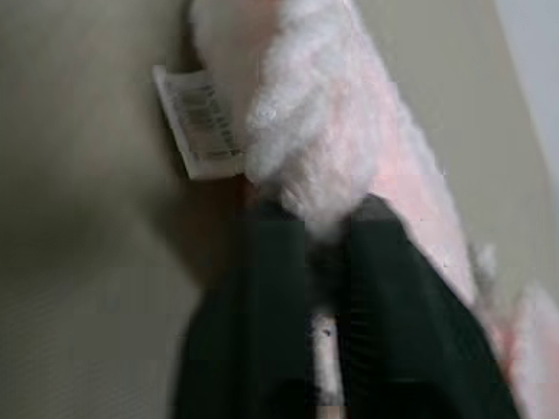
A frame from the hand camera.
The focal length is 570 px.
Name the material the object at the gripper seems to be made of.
Soft, fuzzy plush fabric
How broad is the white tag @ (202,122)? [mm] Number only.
11
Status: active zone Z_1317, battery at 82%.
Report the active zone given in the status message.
Z_1317
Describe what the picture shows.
A dark two-fingered gripper is at a fuzzy pink and white plush item with a white tag, lying on a beige-grey surface.
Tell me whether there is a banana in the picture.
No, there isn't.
